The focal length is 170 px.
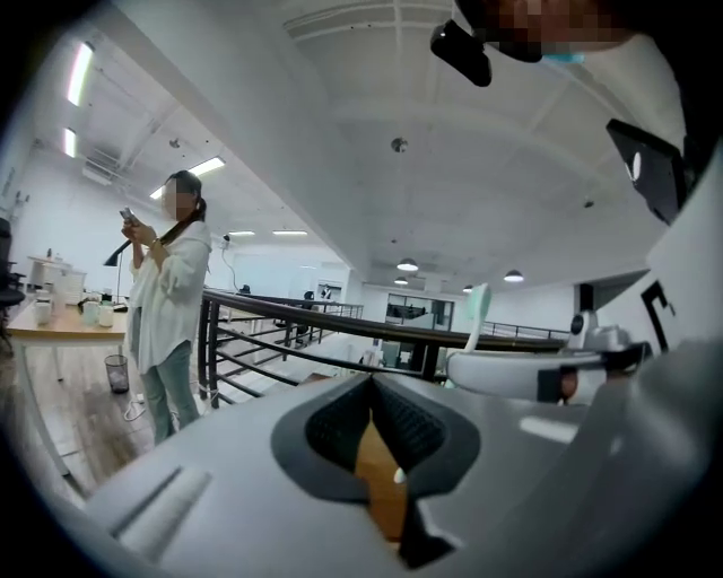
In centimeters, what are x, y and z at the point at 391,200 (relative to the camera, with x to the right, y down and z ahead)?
(58.5, -200.5, 361.0)

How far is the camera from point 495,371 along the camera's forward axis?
0.084 meters

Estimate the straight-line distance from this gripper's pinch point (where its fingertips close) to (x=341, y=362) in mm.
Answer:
785

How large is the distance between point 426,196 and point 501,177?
1519mm

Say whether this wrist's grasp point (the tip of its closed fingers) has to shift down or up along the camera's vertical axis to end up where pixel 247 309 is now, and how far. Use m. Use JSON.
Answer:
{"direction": "down", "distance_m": 0.077}

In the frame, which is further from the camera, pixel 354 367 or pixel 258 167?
pixel 258 167

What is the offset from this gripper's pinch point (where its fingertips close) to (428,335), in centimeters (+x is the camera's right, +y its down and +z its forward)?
(28.6, 16.9, 64.6)

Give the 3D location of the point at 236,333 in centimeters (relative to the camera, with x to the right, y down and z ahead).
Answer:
(-82.3, 29.0, 92.2)

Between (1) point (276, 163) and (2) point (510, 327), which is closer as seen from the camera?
(1) point (276, 163)

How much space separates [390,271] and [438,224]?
3235mm

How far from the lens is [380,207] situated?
395.8 centimetres

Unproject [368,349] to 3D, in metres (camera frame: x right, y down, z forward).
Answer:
(0.142, 2.703, 7.295)

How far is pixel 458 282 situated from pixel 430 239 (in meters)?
2.794

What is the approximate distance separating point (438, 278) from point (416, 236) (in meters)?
2.212

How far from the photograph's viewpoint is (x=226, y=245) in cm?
108.6

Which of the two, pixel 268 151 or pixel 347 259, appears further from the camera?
pixel 347 259

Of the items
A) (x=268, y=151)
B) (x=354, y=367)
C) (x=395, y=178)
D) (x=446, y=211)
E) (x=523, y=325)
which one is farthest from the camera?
(x=523, y=325)

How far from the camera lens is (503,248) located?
14.347ft

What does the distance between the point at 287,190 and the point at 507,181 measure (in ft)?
11.644

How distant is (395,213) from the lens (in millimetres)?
4126

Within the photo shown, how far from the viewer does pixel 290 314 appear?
85.6 centimetres

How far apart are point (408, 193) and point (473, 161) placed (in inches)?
56.96

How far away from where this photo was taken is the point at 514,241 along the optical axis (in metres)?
3.852

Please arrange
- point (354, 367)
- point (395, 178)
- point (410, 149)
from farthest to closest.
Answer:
point (395, 178) → point (410, 149) → point (354, 367)

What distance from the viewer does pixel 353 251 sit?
14.273 feet

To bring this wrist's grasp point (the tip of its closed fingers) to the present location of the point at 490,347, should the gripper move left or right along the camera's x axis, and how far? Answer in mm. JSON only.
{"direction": "right", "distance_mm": 607}

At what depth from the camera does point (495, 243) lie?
4258mm
